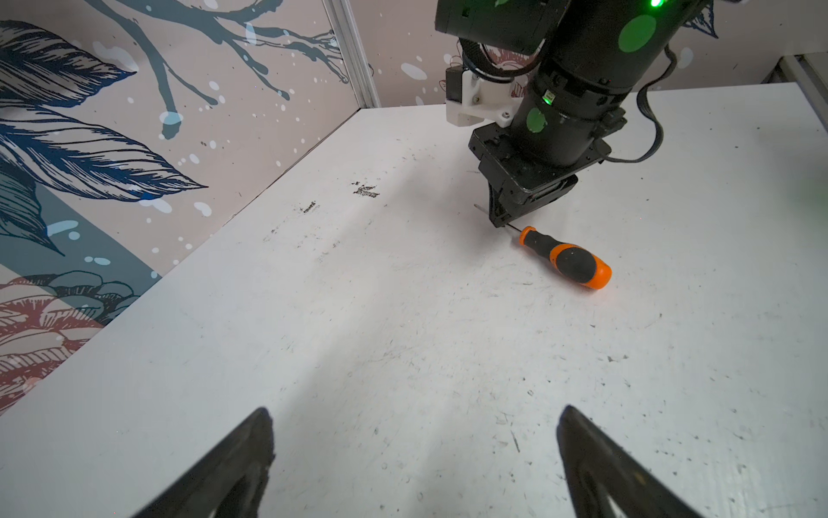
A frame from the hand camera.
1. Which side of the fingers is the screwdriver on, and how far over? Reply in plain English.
Probably 0.14 m right.
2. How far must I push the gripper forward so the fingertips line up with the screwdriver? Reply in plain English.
Looks like 0.14 m.
